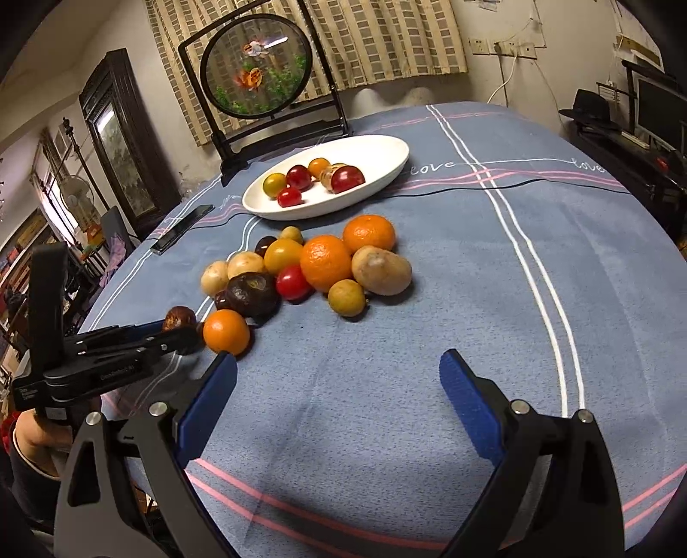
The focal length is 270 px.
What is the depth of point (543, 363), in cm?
11.3
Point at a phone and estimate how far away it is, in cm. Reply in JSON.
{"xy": [175, 233], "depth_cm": 45.6}
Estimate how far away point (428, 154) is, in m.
0.354
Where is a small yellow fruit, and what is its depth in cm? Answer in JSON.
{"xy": [347, 299], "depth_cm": 17.8}
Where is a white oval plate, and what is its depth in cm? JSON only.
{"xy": [380, 157], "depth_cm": 37.4}
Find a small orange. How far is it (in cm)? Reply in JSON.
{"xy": [325, 256], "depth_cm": 19.3}
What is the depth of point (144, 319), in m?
0.278
